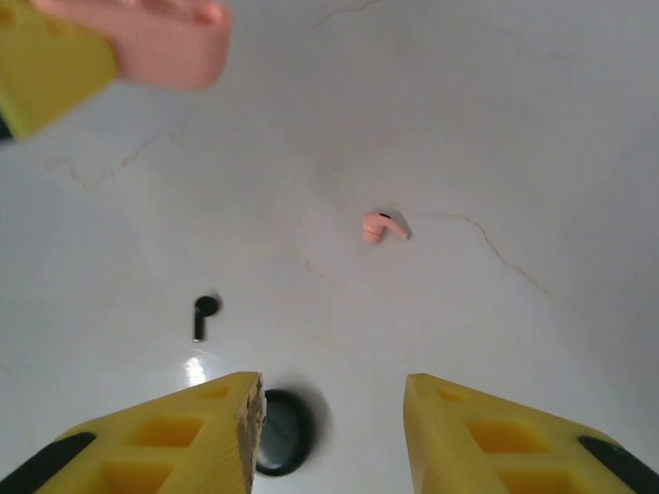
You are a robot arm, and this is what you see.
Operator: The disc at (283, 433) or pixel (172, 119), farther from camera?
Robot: pixel (172, 119)
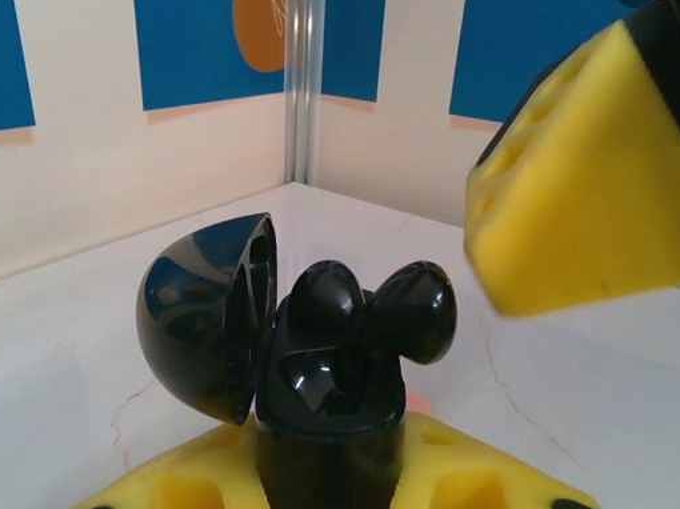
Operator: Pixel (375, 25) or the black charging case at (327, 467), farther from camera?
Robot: pixel (375, 25)
